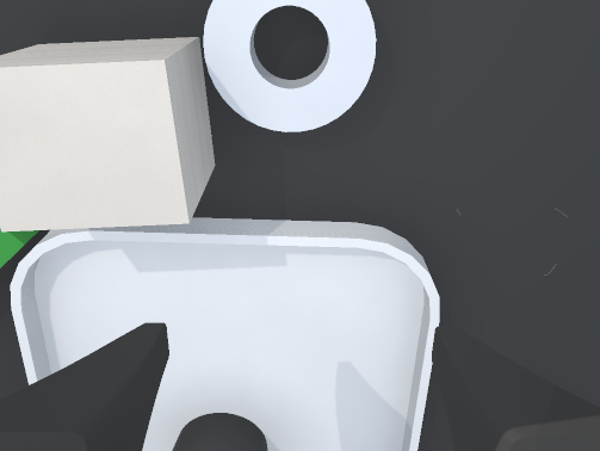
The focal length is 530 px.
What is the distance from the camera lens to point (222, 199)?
261 mm

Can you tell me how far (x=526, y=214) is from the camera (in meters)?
0.264

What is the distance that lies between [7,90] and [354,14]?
126 millimetres

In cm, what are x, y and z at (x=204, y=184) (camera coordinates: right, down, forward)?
(-4.0, -1.7, 22.7)

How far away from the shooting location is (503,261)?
0.276 m

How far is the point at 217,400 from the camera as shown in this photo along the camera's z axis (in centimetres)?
31.3

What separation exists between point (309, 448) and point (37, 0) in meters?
0.278

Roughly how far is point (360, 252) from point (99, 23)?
158 millimetres

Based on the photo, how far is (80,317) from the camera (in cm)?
28.8

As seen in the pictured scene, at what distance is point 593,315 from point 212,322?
20.7 cm

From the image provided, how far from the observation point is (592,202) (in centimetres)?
26.1

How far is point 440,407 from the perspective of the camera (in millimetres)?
319

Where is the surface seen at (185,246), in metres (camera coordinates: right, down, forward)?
(-0.057, 0.010, 0.269)

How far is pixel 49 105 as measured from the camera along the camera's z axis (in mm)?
178
